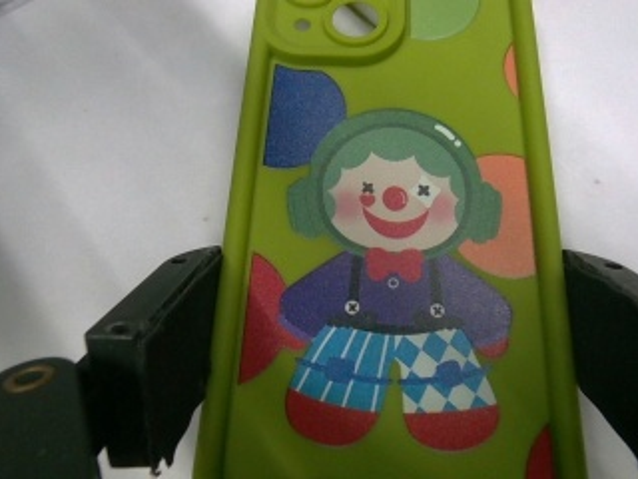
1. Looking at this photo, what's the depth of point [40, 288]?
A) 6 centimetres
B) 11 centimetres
B
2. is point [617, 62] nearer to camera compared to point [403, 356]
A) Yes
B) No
B
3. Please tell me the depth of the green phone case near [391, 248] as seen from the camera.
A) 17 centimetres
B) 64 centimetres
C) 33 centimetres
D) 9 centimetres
D
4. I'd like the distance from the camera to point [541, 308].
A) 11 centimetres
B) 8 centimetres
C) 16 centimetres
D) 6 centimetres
B
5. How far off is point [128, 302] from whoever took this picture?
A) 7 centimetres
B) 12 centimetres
A
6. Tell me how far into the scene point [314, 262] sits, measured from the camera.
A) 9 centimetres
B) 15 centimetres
A
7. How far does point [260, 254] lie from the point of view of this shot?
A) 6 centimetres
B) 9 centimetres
B
